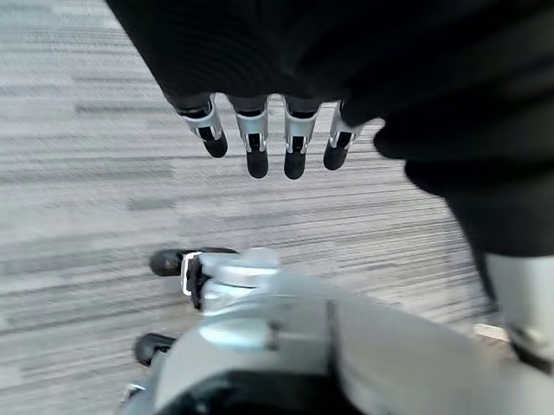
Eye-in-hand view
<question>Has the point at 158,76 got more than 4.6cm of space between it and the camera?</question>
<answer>yes</answer>
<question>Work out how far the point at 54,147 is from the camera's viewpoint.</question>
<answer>51.9cm or so.</answer>
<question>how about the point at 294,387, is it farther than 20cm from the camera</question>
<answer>no</answer>
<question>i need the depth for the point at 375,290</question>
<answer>Close to 64.7cm.</answer>
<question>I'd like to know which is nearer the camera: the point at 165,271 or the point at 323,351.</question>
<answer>Should be the point at 323,351.</answer>
